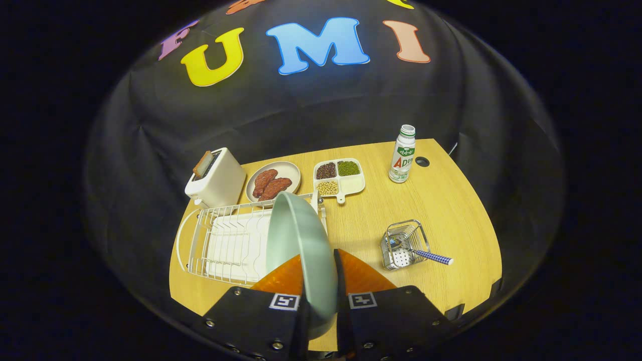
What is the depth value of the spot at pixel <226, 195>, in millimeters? 465 millimeters
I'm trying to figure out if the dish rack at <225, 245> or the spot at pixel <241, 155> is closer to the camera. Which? the dish rack at <225, 245>
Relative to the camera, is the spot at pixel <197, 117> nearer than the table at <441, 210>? no
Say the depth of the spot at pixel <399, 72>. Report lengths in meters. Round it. 0.45 meters
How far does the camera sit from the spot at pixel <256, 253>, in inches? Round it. 15 inches
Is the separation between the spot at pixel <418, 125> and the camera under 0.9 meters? yes
